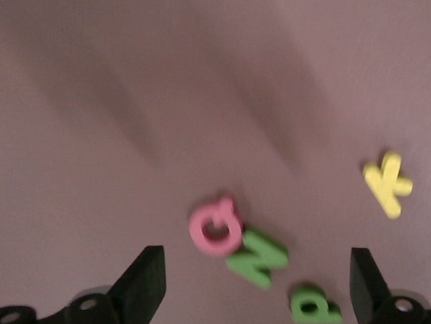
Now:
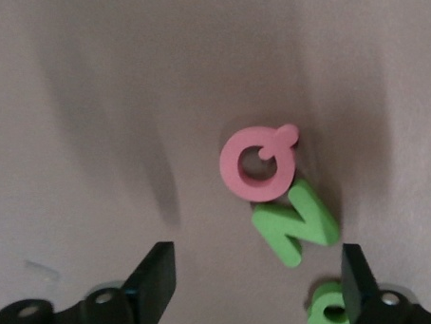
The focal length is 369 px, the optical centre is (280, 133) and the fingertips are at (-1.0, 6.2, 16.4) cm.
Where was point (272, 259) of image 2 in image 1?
[250, 286]
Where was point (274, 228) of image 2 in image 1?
[245, 266]
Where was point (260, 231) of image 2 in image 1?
[235, 271]
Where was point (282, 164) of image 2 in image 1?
[231, 225]
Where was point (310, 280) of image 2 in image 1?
[284, 290]
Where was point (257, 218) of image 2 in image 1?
[231, 263]
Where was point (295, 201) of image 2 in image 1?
[251, 245]
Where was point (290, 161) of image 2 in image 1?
[234, 221]
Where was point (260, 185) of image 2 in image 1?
[222, 243]
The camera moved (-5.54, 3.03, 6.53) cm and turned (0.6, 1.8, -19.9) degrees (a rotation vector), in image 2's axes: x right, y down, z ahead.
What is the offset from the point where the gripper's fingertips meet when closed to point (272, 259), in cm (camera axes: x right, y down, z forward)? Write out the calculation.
Same point in image 1: (250, 286)
Lens distortion: small
Corrected for the turn = (250, 286) rotated by (-0.6, -1.8, 19.9) degrees = (187, 270)
Shift in x = 187 − 272 = -85 px
Pixels from centre = 187 − 280 = -93 px
Depth = (focal length × move right − pixels from centre × move ahead) ÷ shift = (369 × (-5.54) − (-93) × 6.53) ÷ (-85) = (-2044.26 − (-607.29)) ÷ (-85) = -1436.97 ÷ (-85) = 16.9 cm
Right of the camera = (x − centre x) × depth ÷ focal length = (272 − 280) × 16.9 ÷ 369 = -0.4 cm
Down from the camera = (y − centre y) × depth ÷ focal length = (259 − 133) × 16.9 ÷ 369 = 5.8 cm
From the fingertips = (right, down, depth) − fingertips = (-0.4, 5.8, 16.9) − (-1.0, 6.2, 16.4) = (0.6, -0.4, 0.5) cm
If I closed now, would that point be between the fingertips? yes
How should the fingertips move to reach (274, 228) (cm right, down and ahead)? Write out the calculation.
Same point in image 1: (245, 266)
Lens distortion: small
Corrected for the turn = (245, 266) rotated by (-0.6, -1.8, 19.9) degrees = (189, 249)
Shift in x = 189 − 274 = -85 px
Pixels from centre = 189 − 280 = -91 px
Depth = (focal length × move right − pixels from centre × move ahead) ÷ shift = (369 × (-5.54) − (-91) × 6.53) ÷ (-85) = (-2044.26 − (-594.23)) ÷ (-85) = -1450.03 ÷ (-85) = 17.1 cm
Right of the camera = (x − centre x) × depth ÷ focal length = (274 − 280) × 17.1 ÷ 369 = -0.3 cm
Down from the camera = (y − centre y) × depth ÷ focal length = (228 − 133) × 17.1 ÷ 369 = 4.4 cm
From the fingertips = (right, down, depth) − fingertips = (-0.3, 4.4, 17.1) − (-1.0, 6.2, 16.4) = (0.7, -1.8, 0.7) cm
If I closed now, would that point be between the fingertips? maybe
